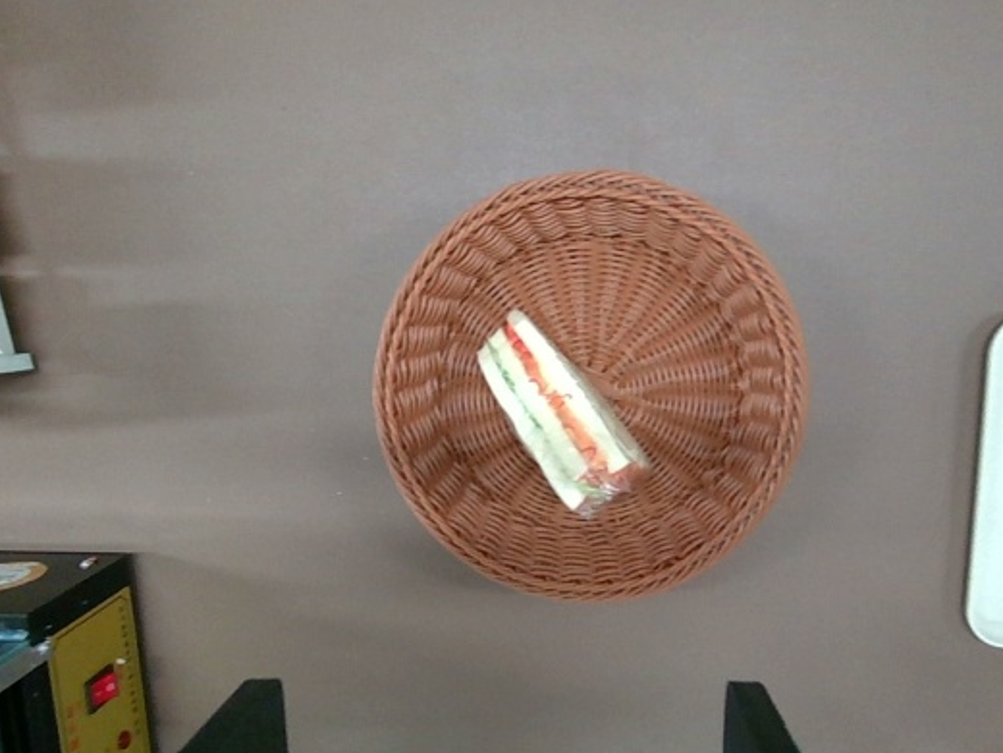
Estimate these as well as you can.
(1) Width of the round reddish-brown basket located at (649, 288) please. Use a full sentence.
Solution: The true width of the round reddish-brown basket located at (649, 288) is 29.2 centimeters.
